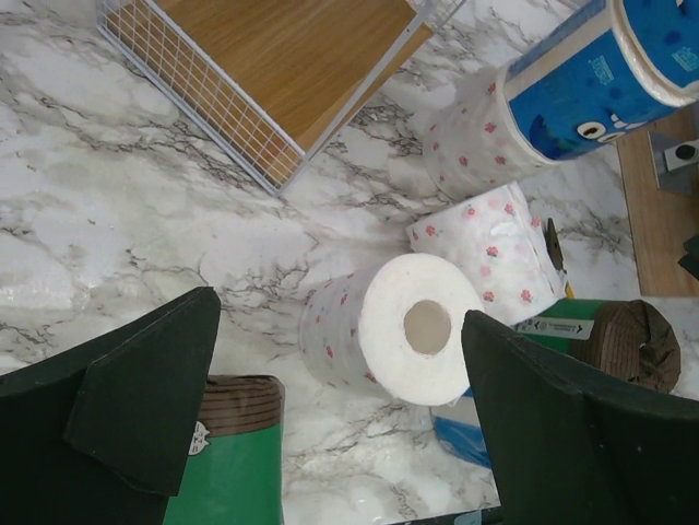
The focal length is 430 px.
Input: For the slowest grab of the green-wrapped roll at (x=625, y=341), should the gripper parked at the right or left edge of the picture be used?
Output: left
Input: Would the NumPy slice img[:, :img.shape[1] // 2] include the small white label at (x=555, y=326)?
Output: no
